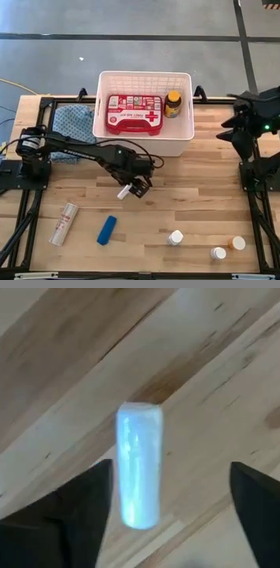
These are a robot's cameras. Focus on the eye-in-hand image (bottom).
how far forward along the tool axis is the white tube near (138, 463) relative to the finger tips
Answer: The white tube near (138, 463): 31 mm.
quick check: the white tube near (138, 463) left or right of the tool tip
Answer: The answer is left.
